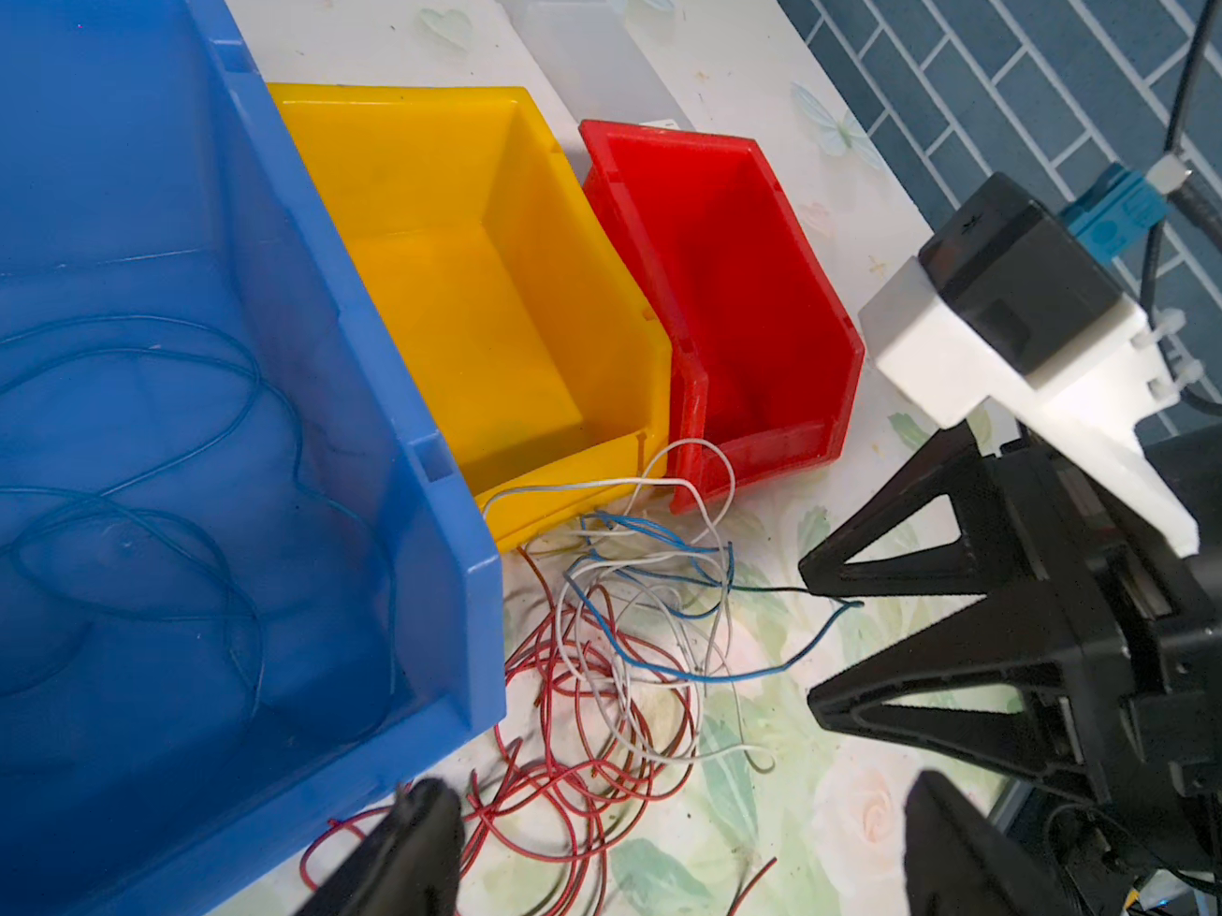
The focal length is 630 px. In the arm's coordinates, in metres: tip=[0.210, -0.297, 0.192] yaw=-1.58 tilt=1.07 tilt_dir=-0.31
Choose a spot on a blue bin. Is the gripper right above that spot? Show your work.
Blue bin: at (432, 451)
Spot straight below the gripper: (445, 806)
Error right in the picture ≈ -0.038 m
Error up in the picture ≈ 0.076 m
Picture right, in the arm's axes = (cos(yaw), sin(yaw)) = (cos(-1.58), sin(-1.58)) = (-0.009, -1.000)
Picture up, in the arm's axes = (-sin(yaw), cos(yaw)) = (1.000, -0.009)
Move = error right × picture right + error up × picture up = -0.038 × (-0.009, -1.000) + 0.076 × (1.000, -0.009) = (0.076, 0.037) m
New position = tip + move = (0.210, -0.297) + (0.076, 0.037) = (0.286, -0.260) m
Length of the move = √(0.076² + 0.037²) = 0.085 m
Lined up (within 0.02 m)? 0.085 ≥ 0.02, so no
